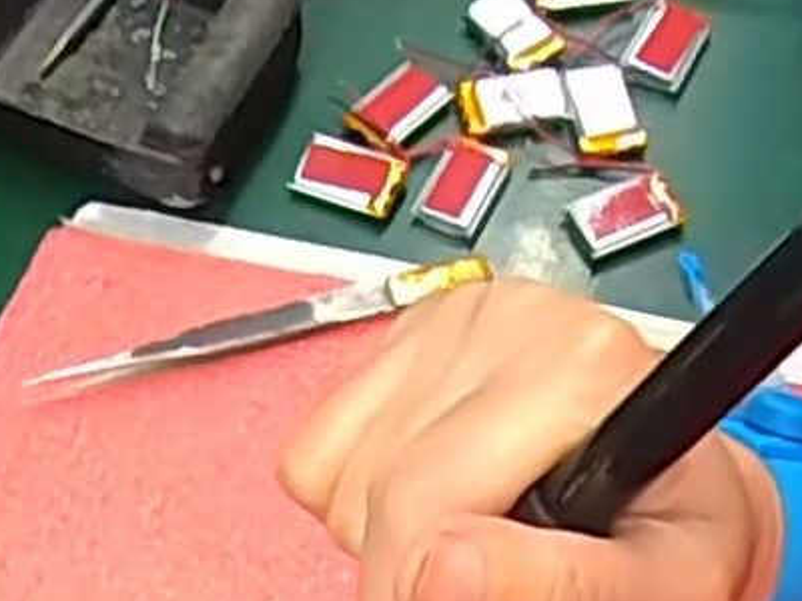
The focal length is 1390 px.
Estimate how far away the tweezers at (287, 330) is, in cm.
38.0
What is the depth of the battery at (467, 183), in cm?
41.5
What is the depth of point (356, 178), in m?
0.41
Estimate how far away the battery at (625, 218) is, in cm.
40.7
